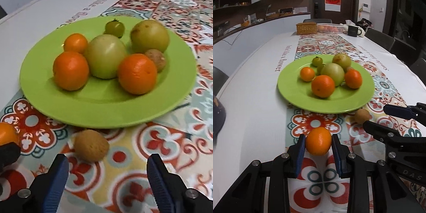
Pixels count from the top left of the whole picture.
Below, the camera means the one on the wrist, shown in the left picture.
[request] Could you estimate how far the kiwi near (91,145) is from the camera? In millimetres, please.
[reply] 138 mm
[request] Can you estimate how wide the kiwi near (91,145) actually is? In millimetres, please.
[reply] 28 mm
